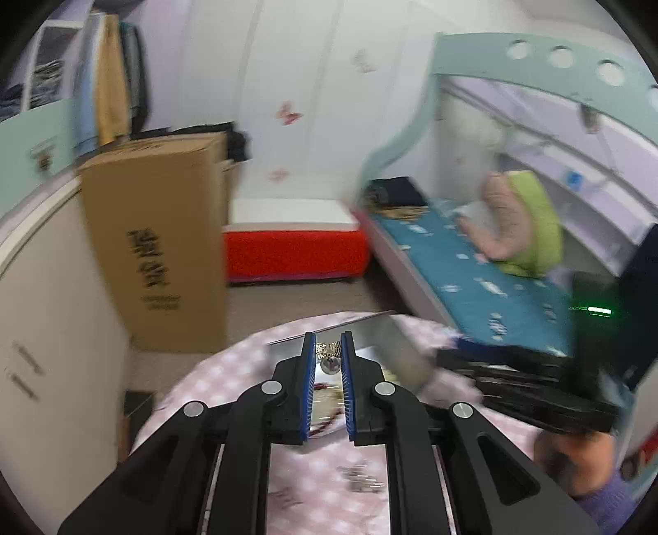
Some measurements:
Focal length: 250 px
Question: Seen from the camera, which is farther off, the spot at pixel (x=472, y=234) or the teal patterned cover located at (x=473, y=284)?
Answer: The spot at pixel (x=472, y=234) sits farther back.

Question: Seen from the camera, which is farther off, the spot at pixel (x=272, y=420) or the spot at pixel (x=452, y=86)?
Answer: The spot at pixel (x=452, y=86) sits farther back.

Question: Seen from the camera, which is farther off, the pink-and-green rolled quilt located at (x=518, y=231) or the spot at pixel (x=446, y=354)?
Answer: The pink-and-green rolled quilt located at (x=518, y=231) sits farther back.

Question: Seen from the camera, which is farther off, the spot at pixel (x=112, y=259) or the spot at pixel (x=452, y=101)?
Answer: The spot at pixel (x=452, y=101) sits farther back.

